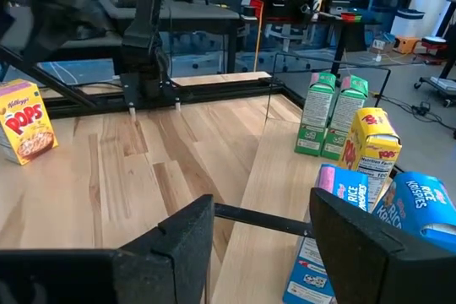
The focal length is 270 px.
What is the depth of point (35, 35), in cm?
32.8
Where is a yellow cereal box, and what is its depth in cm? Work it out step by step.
Pixel: (8, 102)
Edge pixels: (1, 85), (37, 156)
Apparent size = √((37 − 1)² + (156 − 85)²) = 80 px
Actual size ≈ 12.6 cm
Depth = focal length × actual size / apparent size = 270 × 12.6 / 80 = 42.5 cm
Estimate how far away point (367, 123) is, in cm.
31.5
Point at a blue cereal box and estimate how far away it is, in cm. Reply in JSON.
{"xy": [309, 288], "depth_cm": 24.1}
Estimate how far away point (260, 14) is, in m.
2.306
